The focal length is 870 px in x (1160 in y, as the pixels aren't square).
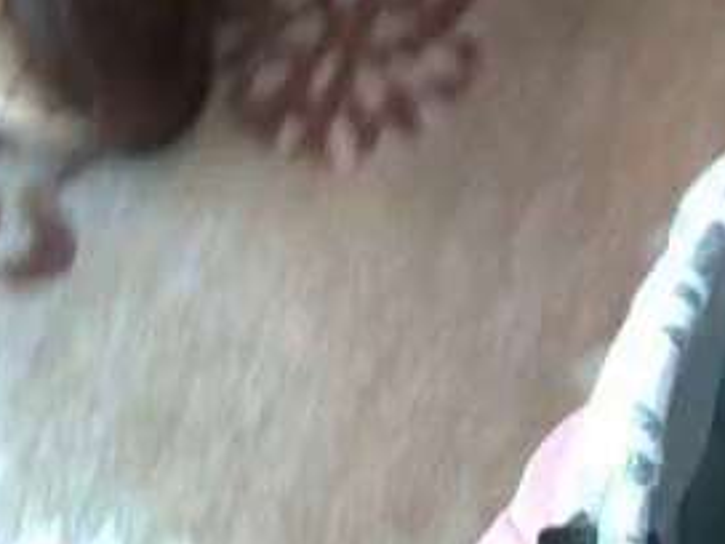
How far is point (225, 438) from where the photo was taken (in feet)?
1.885

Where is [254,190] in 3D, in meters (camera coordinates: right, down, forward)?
(-0.074, -0.045, 0.661)

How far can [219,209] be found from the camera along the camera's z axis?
2.151 feet

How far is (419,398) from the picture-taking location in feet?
1.855

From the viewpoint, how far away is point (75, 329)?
0.626m

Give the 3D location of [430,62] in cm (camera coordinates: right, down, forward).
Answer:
(5.5, -12.5, 69.2)

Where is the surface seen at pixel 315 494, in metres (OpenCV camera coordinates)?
(-0.026, 0.101, 0.548)

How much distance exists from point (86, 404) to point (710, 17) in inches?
20.10

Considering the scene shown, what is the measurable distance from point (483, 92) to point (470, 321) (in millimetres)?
158

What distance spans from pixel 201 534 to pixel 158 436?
0.060 m

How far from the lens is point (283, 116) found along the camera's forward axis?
0.688m

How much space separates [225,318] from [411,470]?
0.508ft

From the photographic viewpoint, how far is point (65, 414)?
0.597m

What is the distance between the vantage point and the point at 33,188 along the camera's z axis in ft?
2.249

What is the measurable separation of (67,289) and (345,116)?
21.0 cm

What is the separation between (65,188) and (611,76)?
40.9 cm

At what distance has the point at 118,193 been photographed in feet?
2.212

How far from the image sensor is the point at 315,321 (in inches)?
23.72
